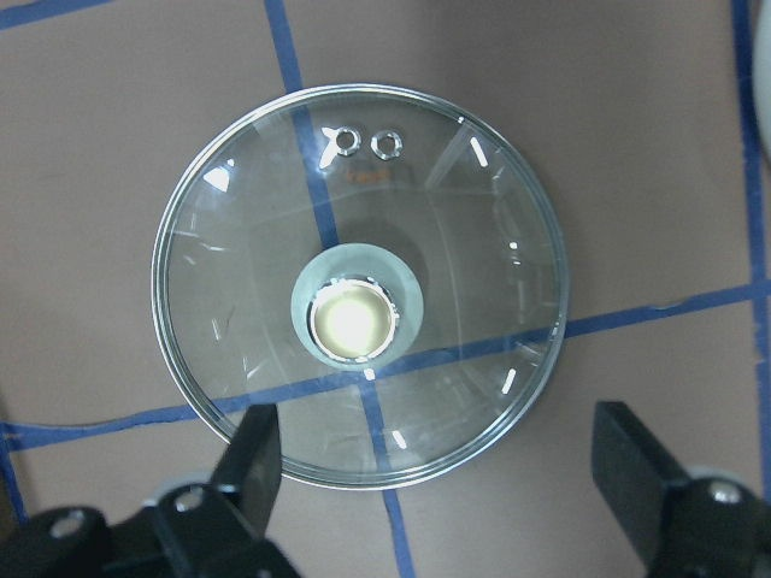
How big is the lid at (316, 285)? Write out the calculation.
Physical span ≈ 23.3 cm
Opposite edges: (153, 285), (566, 285)
Apparent span = 566 - 153 = 413 px
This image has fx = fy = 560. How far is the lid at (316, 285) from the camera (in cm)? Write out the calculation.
Distance from the camera = focal length · physical span / apparent span = 560 · 23.3 / 413 = 31.6 cm
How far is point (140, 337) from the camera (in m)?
0.32
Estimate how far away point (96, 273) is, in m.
0.32
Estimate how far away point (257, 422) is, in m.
0.13
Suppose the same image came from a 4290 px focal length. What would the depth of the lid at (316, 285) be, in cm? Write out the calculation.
Distance from the camera = focal length · physical span / apparent span = 4290 · 23.3 / 413 = 242.0 cm
